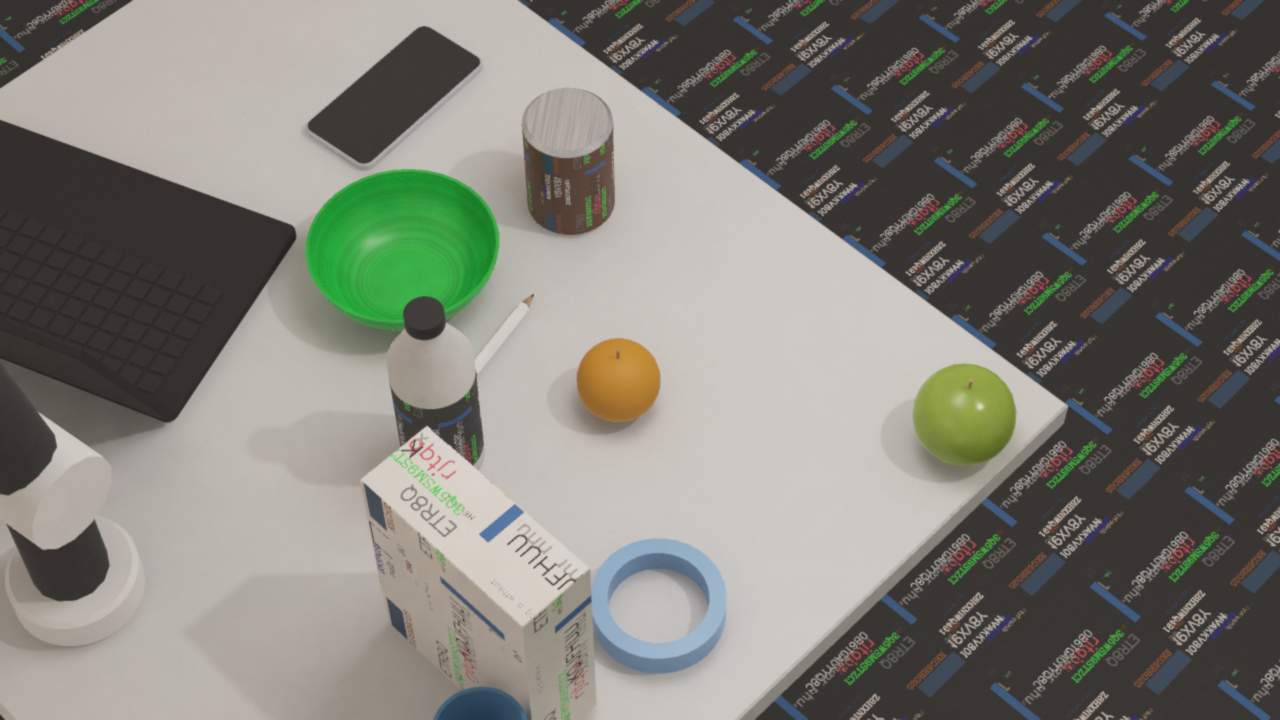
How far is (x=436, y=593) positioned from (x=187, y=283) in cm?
44.1

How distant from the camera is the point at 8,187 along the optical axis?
1.94 metres

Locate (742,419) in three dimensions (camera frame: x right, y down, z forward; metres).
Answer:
(0.081, 0.047, 1.817)

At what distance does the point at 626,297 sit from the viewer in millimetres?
1886

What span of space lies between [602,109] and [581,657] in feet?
1.60

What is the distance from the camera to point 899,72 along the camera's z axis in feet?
10.16

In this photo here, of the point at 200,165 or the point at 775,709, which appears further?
the point at 775,709

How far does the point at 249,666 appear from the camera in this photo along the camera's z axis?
1.70 m

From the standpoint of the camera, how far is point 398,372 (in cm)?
167.5

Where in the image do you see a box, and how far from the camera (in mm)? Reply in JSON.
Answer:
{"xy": [480, 581], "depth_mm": 1504}

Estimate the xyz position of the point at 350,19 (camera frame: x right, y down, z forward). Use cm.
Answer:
(-26.1, -30.7, 206.5)

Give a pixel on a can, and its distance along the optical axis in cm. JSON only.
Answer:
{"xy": [569, 161], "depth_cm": 183.8}

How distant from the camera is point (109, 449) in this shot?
1804mm

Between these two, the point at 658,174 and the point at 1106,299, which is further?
the point at 1106,299

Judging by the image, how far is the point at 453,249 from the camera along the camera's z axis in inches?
75.00

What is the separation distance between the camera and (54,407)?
1827 mm

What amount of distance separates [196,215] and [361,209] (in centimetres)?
14.2

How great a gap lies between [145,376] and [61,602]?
220 mm

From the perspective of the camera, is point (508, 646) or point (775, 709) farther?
point (775, 709)
